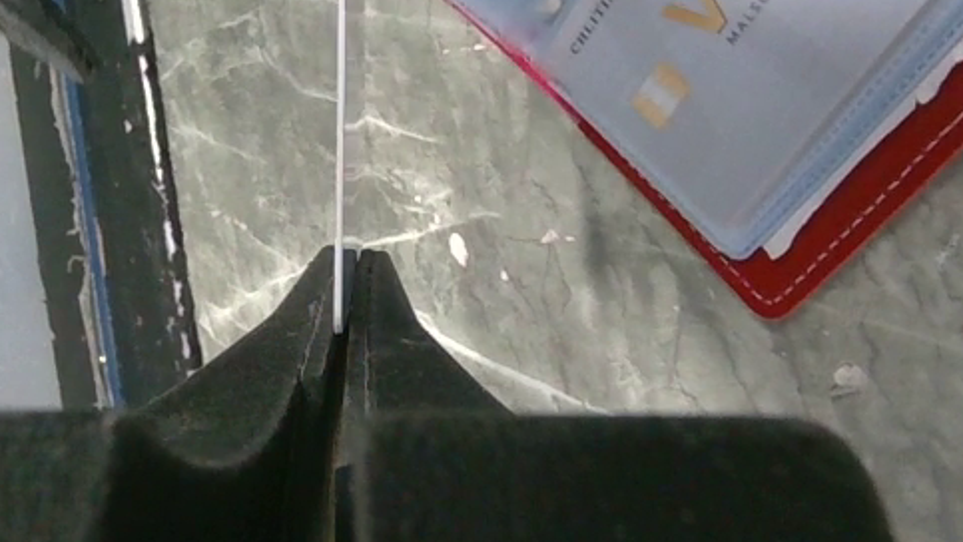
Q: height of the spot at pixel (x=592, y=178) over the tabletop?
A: 0 mm
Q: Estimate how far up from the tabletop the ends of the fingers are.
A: 69 mm
